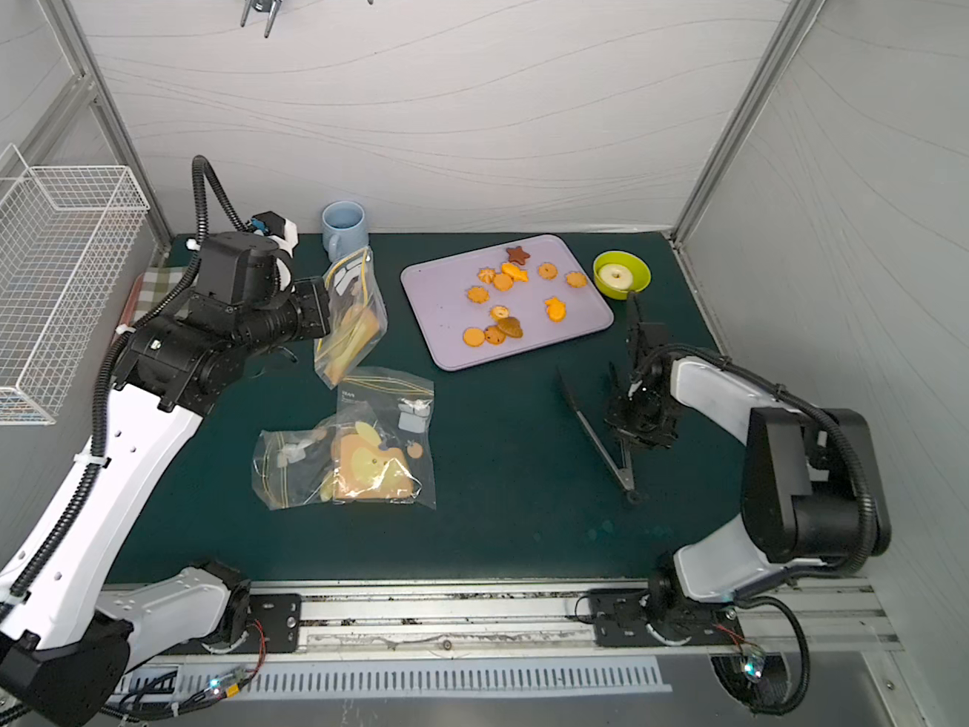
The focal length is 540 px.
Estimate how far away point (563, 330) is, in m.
1.07
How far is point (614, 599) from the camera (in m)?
0.77
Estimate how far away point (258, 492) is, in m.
0.84
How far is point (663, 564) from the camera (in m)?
0.69
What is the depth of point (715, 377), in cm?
61.2
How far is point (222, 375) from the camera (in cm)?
45.4
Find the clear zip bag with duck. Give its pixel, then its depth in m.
(351, 457), 0.861 m
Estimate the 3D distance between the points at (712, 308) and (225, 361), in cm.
109.5
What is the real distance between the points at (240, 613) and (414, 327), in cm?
57.4
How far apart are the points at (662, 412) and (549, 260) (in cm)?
51.2
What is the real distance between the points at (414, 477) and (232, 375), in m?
0.48
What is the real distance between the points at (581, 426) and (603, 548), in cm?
19.3
